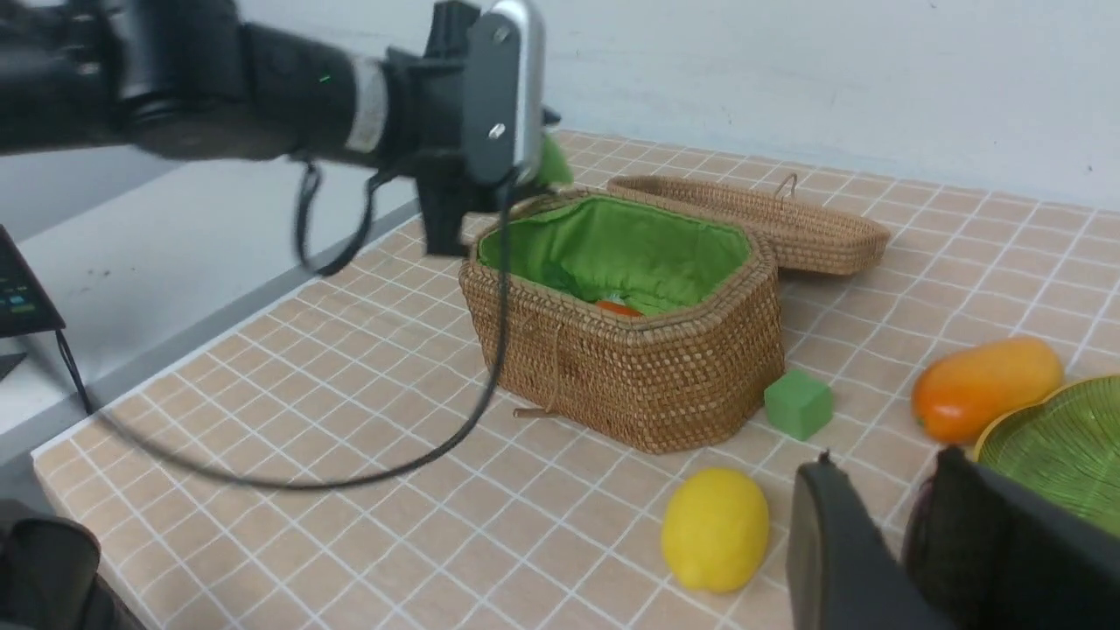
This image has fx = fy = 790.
Measured across, the lemon comes to 7 centimetres.
Measured from the camera, the lemon is 50 centimetres away.
